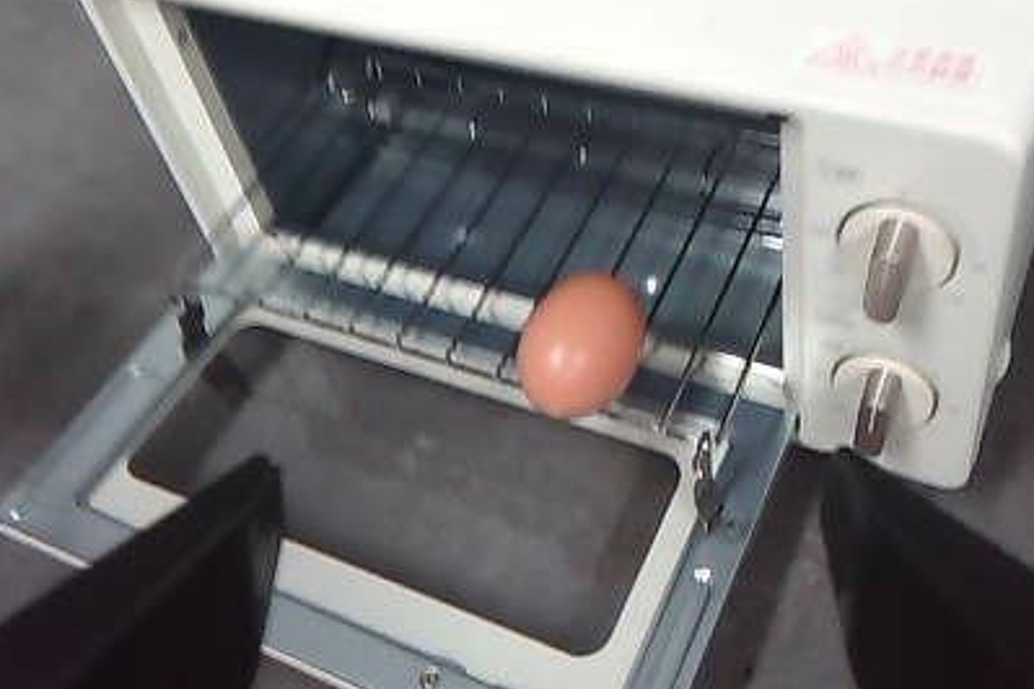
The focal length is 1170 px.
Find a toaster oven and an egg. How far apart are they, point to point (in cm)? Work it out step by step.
Toaster oven: at (496, 19), depth ≈ 39.3 cm
Egg: at (584, 335), depth ≈ 43.3 cm
Offset across the image ≈ 11.5 cm
Depth offset = 43.3 − 39.3 = 4.0 cm
Total distance = √(offset across the image² + depth offset²) = √(11.5² + 4.0²) = 12.2 cm
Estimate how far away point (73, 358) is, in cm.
58.6
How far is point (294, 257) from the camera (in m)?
0.558
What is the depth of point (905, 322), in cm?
38.8
